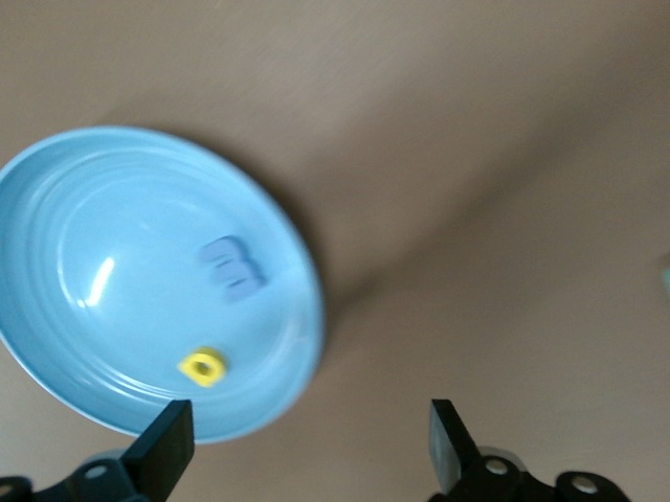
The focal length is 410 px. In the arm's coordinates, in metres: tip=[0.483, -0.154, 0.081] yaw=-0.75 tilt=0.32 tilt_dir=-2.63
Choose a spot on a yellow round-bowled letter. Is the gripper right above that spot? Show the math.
Yellow round-bowled letter: at (203, 366)
Where the gripper would land: (334, 305)
Offset right in the picture ≈ -0.086 m
Offset up in the picture ≈ -0.044 m
Picture right, in the arm's axes = (cos(yaw), sin(yaw)) = (cos(-0.75), sin(-0.75)) = (0.732, -0.682)
Picture up, in the arm's axes = (-sin(yaw), cos(yaw)) = (0.682, 0.732)
Move = offset right · picture right + offset up · picture up = -0.086 · (0.732, -0.682) + (-0.044) · (0.682, 0.732) = (-0.093, 0.026) m
Goal = tip + move = (0.483, -0.154) + (-0.093, 0.026) = (0.390, -0.128) m
Distance to move = √((-0.093)² + 0.026²) = 0.097 m
Lined up (within 0.02 m)? 0.097 ≥ 0.02, so no
